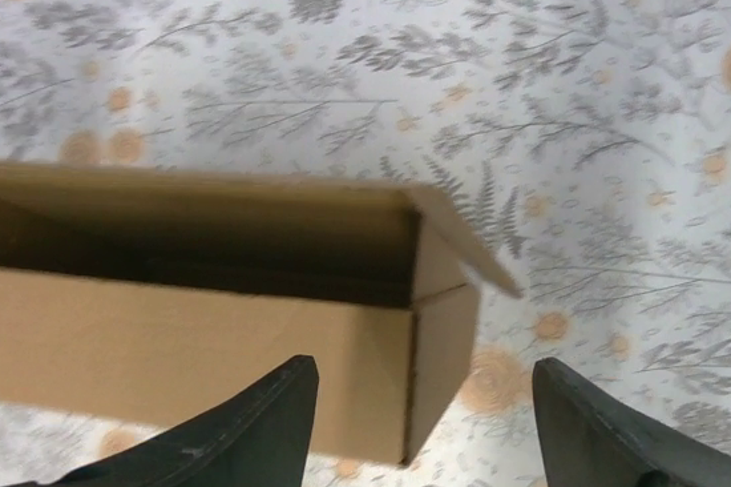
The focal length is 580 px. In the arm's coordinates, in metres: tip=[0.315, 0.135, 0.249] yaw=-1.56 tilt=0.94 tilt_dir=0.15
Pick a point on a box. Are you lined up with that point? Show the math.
Box: pixel (87, 290)
Going straight down, the gripper lands at: (496, 341)
Offset right in the image ≈ -0.153 m
Offset up in the image ≈ 0.026 m
Image right, in the arm's axes = (cos(yaw), sin(yaw)) = (cos(-1.56), sin(-1.56)) = (0.011, -1.000)
Image up, in the arm's axes = (-sin(yaw), cos(yaw)) = (1.000, 0.011)
Move = offset right × image right + offset up × image up = -0.153 × (0.011, -1.000) + 0.026 × (1.000, 0.011) = (0.024, 0.153) m
Target = tip + move = (0.315, 0.135) + (0.024, 0.153) = (0.339, 0.288) m
Length of the move = √(0.024² + 0.153²) = 0.155 m
Lined up (within 0.02 m)? 0.155 ≥ 0.02, so no
